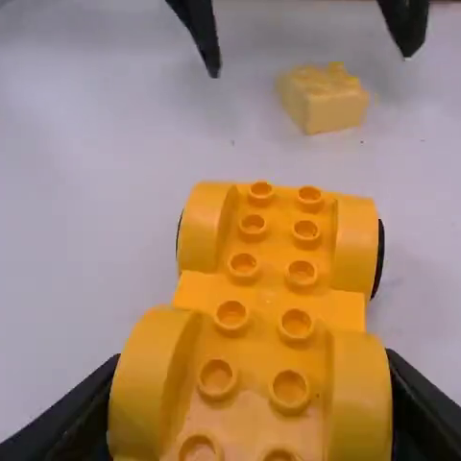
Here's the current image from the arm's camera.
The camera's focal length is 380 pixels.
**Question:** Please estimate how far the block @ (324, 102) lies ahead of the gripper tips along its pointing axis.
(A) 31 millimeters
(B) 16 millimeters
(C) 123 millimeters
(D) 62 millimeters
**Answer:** (C) 123 millimeters

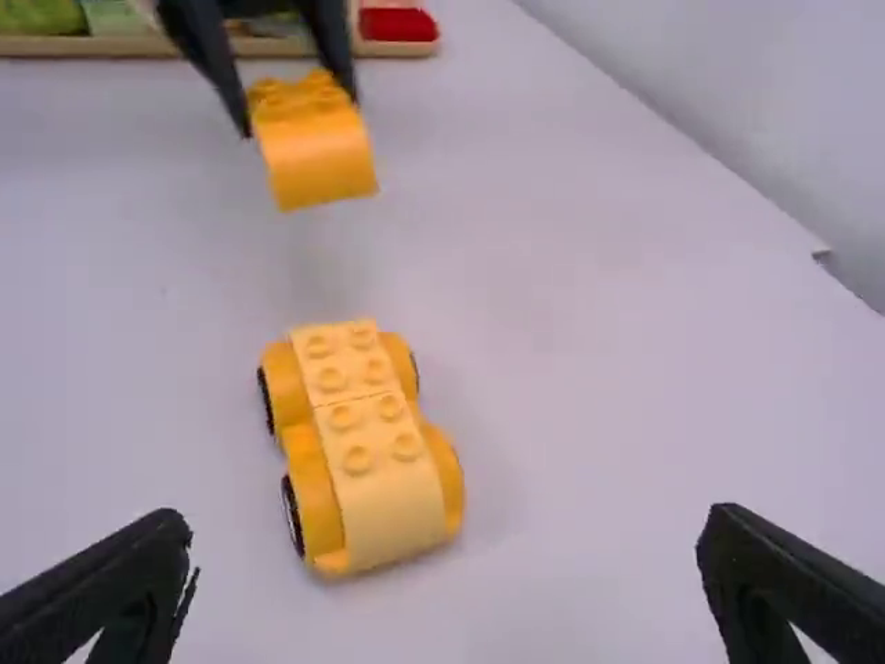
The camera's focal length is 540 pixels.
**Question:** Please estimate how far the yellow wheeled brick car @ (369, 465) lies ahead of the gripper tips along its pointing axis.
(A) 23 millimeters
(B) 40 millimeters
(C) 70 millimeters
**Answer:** (C) 70 millimeters

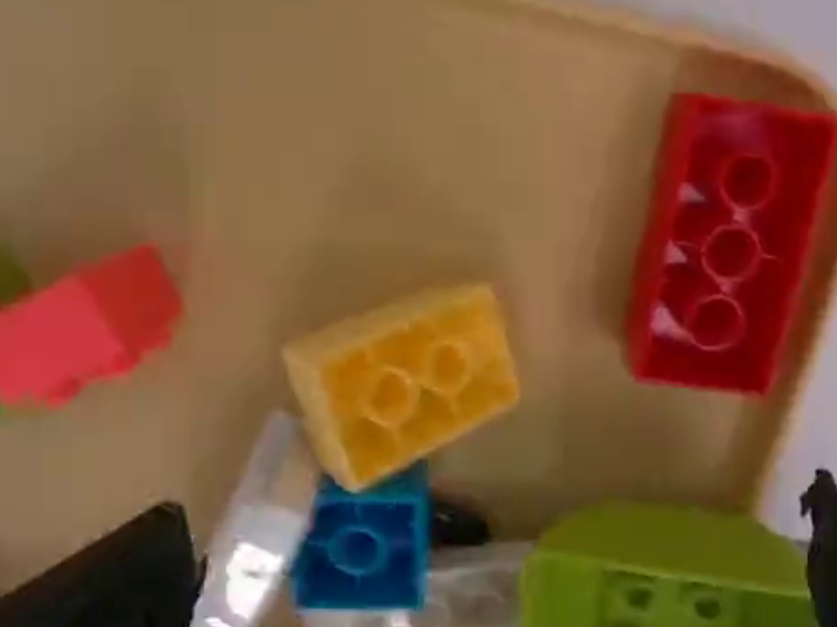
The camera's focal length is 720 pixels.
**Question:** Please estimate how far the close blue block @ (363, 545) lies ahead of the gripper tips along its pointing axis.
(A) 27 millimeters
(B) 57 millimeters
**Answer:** (B) 57 millimeters

